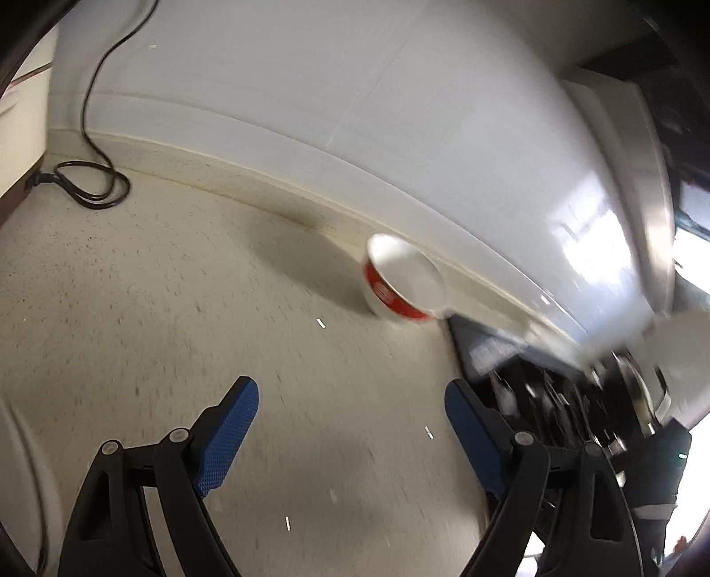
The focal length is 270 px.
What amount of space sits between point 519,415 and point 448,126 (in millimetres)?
353

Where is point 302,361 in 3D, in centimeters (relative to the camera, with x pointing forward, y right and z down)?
(22.3, -4.1, 4.9)

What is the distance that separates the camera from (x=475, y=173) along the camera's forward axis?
0.296 meters

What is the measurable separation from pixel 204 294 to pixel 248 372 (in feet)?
0.252

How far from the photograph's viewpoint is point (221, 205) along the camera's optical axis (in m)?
0.279

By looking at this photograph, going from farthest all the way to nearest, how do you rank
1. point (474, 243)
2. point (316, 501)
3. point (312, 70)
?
point (474, 243) > point (312, 70) > point (316, 501)

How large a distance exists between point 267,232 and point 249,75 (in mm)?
182

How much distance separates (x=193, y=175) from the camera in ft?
0.853

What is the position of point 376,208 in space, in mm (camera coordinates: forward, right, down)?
(331, 31, -118)

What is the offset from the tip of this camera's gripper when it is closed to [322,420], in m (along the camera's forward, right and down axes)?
(0.068, -0.022, 0.056)

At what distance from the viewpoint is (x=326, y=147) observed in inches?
10.54

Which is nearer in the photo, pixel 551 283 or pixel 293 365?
pixel 293 365

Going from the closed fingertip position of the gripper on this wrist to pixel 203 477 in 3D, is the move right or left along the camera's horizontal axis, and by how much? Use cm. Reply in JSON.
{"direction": "left", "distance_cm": 4.0}

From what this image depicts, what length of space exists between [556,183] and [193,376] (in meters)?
0.495

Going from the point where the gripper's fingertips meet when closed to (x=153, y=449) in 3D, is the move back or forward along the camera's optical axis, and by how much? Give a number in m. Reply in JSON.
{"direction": "back", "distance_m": 0.071}

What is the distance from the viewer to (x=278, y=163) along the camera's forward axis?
0.277 m

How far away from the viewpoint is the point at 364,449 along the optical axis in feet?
0.653

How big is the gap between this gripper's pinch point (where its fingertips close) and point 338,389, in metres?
0.102

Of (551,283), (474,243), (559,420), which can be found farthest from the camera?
(551,283)

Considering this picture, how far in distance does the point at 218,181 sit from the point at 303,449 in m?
0.291

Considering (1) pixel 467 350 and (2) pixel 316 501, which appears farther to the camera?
(1) pixel 467 350

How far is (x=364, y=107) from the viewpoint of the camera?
23.6cm

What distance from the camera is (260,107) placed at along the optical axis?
0.735 ft

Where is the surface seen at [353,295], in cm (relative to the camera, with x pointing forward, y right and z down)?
(30.6, 0.2, -0.8)

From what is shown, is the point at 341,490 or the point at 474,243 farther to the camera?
the point at 474,243

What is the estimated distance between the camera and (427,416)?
0.826ft

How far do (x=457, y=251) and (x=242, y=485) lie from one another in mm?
392
